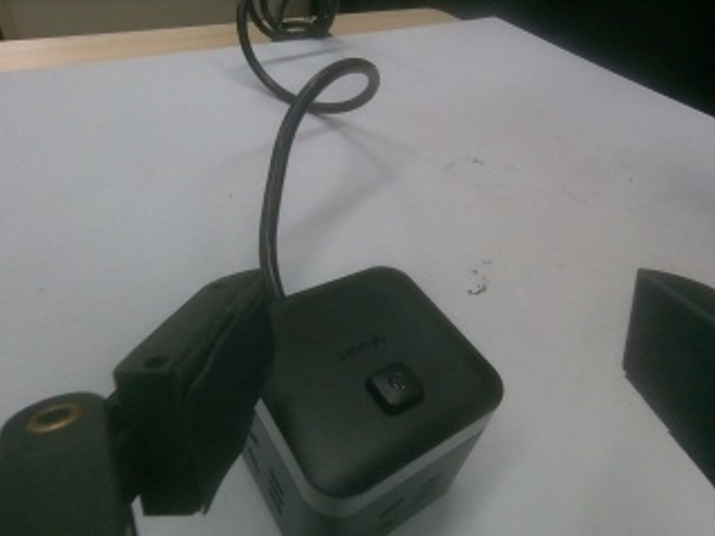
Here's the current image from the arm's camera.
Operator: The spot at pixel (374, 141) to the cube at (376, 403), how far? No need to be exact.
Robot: Roughly 244 mm.
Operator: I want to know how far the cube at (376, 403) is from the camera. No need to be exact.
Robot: Roughly 121 mm.
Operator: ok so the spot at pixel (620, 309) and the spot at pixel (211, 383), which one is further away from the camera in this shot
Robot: The spot at pixel (620, 309).
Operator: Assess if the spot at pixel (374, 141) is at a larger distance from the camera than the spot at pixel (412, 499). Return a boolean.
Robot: True
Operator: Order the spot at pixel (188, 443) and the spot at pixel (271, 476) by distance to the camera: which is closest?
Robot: The spot at pixel (188, 443).
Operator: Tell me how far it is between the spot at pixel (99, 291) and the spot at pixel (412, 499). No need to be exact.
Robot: Roughly 153 mm.
